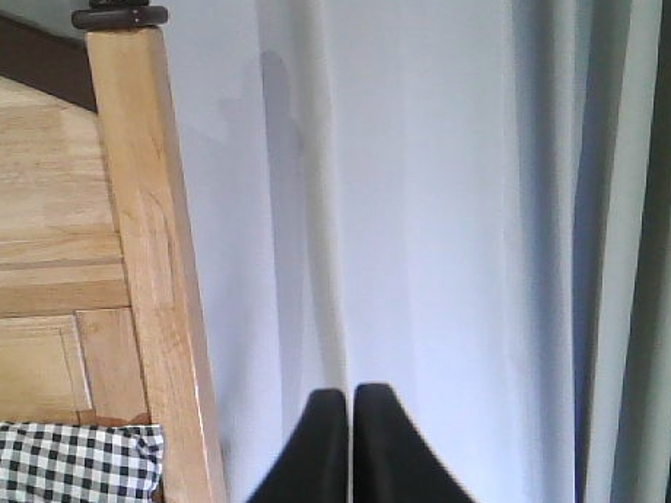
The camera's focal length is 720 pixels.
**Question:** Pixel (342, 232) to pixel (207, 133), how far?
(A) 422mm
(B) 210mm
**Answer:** B

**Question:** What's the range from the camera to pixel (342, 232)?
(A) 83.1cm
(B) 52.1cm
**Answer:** A

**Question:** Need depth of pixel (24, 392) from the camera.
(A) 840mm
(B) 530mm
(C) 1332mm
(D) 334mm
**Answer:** A

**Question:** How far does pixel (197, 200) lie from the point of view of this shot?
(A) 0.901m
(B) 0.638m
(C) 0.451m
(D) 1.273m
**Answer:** A

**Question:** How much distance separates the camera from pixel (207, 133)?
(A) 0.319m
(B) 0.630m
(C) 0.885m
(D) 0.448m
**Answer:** C

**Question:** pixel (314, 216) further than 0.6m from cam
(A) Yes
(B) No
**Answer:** A

